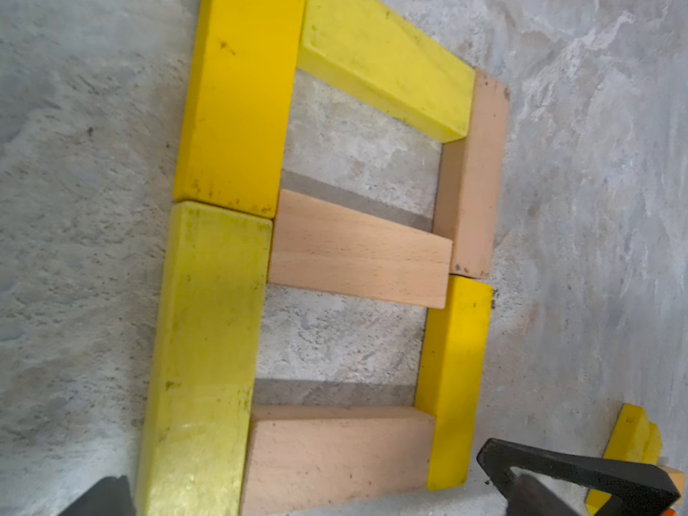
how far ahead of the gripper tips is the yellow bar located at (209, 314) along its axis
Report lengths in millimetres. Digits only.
33
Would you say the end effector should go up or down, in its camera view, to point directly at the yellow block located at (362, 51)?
up
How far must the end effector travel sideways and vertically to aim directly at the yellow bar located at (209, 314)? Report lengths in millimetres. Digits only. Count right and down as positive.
(-31, -25)
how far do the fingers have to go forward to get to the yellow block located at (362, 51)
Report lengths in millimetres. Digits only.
95
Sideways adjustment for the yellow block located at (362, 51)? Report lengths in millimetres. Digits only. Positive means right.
16
